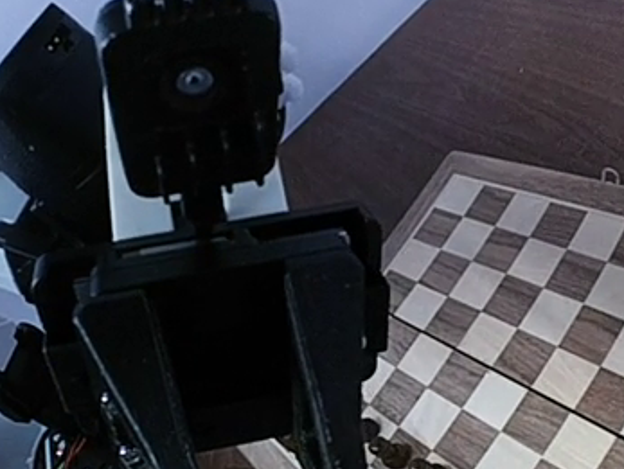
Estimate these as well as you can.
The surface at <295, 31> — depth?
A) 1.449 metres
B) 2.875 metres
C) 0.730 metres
C) 0.730 metres
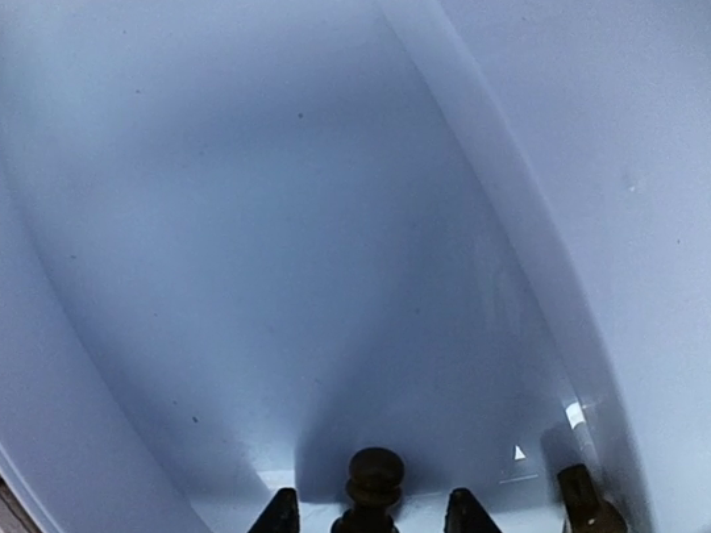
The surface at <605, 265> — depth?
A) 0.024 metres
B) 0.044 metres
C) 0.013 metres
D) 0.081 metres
D) 0.081 metres
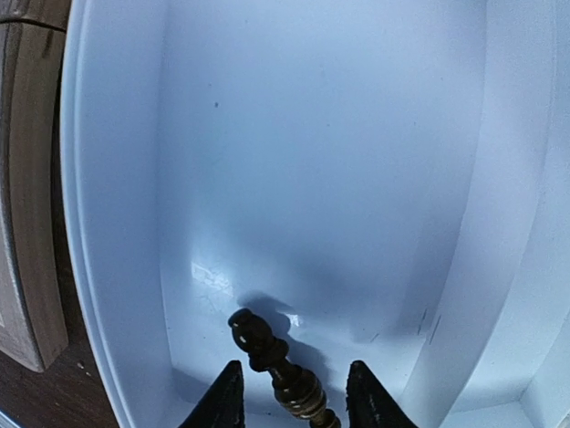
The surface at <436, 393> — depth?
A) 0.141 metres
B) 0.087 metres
B) 0.087 metres
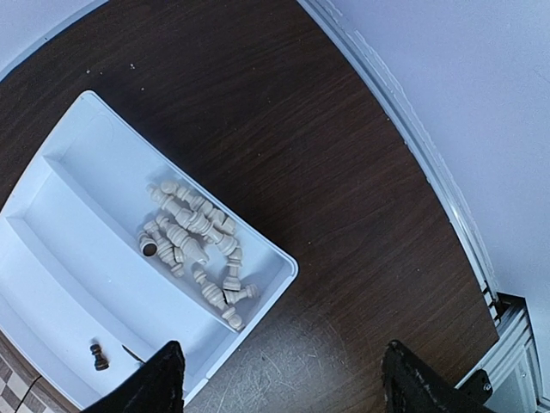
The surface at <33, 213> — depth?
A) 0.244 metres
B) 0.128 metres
A) 0.244 metres
